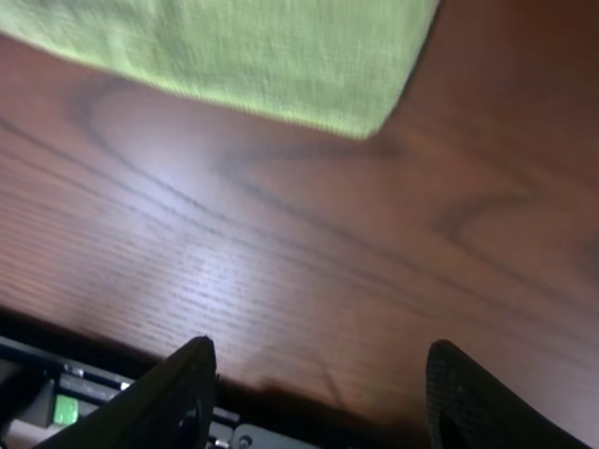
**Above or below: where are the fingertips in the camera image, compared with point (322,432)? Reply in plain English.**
The fingertips appear above point (322,432) in the camera image.

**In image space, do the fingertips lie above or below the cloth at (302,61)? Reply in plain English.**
The fingertips appear below the cloth at (302,61) in the photo.

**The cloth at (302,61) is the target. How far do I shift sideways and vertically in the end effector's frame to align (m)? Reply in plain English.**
Shift 0.01 m to the left and 0.06 m up.

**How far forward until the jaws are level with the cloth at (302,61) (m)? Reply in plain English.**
0.17 m or so.

